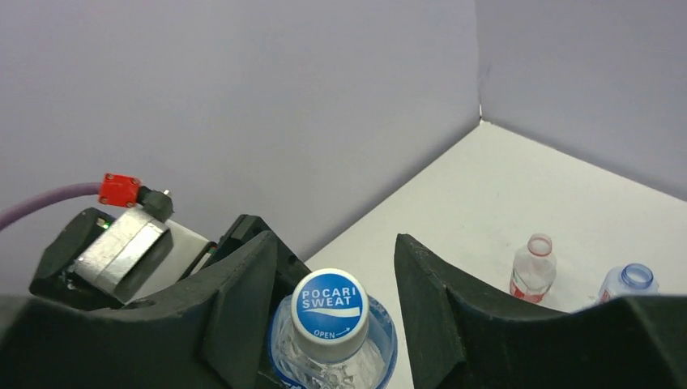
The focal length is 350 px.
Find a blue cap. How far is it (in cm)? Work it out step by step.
Pixel: (330, 304)
Endpoints: (292, 319), (367, 311)
Apparent size = sqrt((367 - 292)^2 + (319 - 311)^2) = 75 px
True size ≈ 3.0 cm
Depth = focal length * true size / apparent size = 350 * 3.0 / 75 = 14.0 cm
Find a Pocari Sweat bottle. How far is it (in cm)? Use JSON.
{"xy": [332, 340], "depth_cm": 13.6}
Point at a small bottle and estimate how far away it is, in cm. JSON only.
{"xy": [630, 279], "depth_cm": 43.4}
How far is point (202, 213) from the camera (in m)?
0.616
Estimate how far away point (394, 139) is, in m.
0.812
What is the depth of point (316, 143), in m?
0.691
